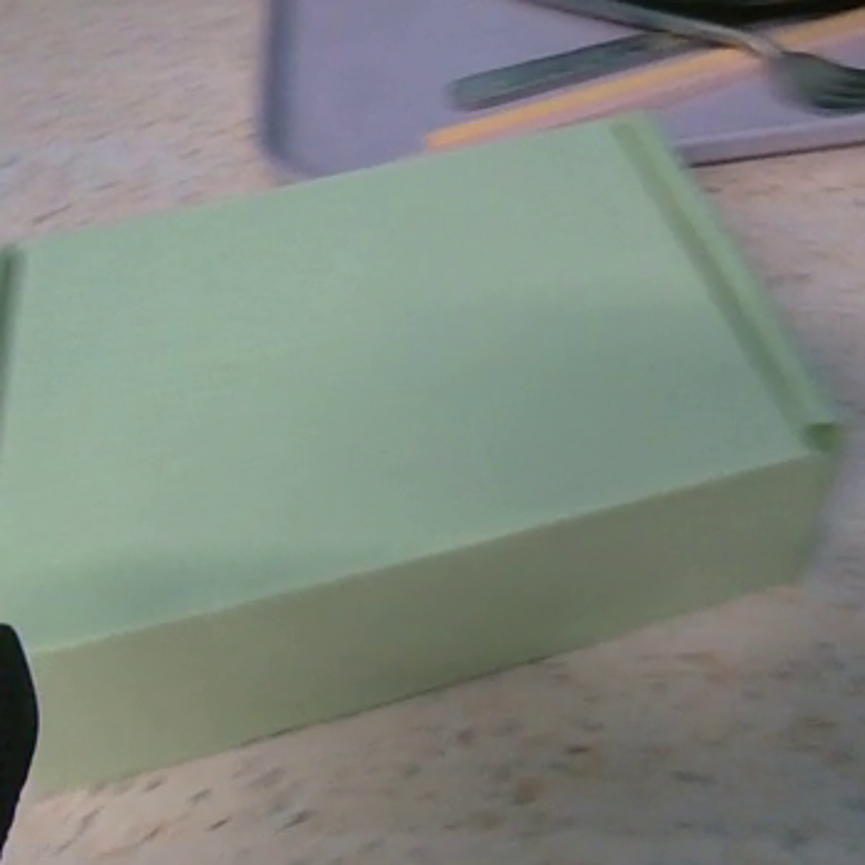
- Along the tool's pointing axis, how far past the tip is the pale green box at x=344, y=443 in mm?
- ~72 mm
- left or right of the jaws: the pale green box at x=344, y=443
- Left
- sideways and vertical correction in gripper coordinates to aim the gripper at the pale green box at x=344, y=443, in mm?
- 26 mm to the left and 22 mm down
